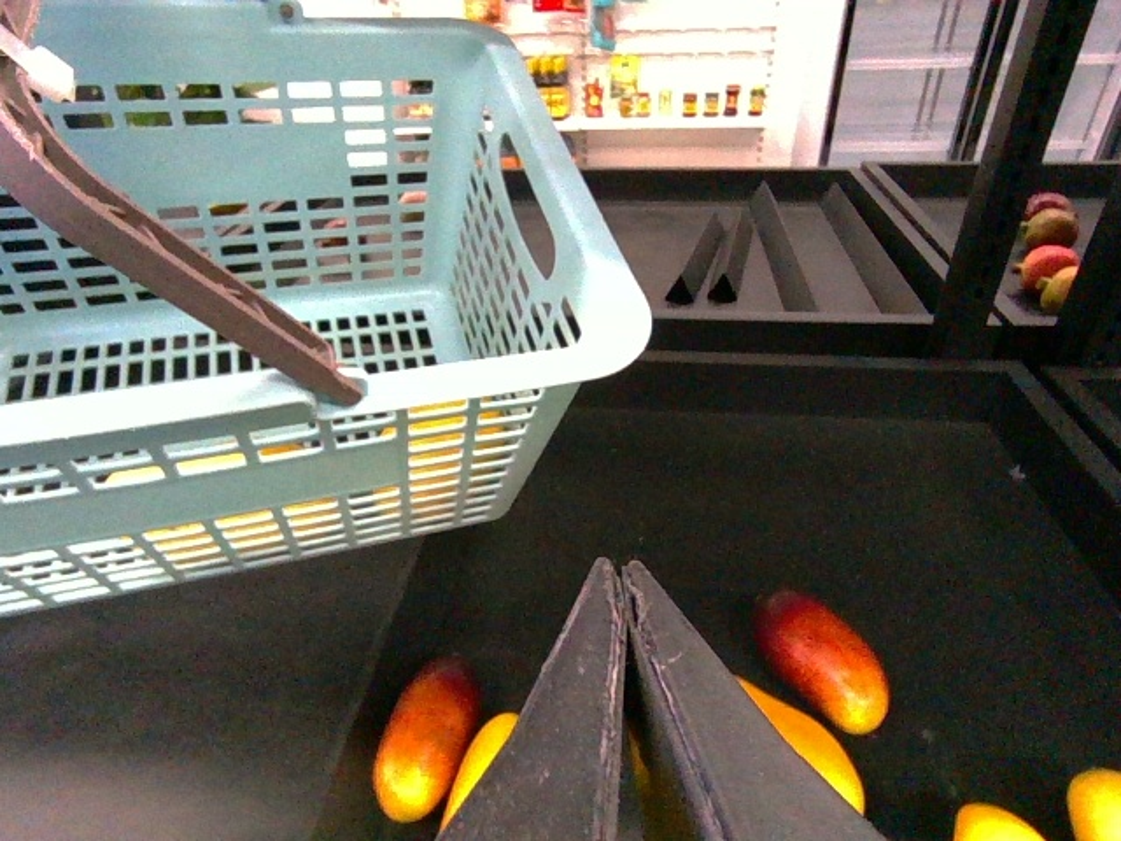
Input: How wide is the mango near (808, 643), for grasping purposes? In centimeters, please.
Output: 5.9 centimeters.
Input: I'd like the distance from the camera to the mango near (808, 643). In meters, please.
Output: 0.503 meters.
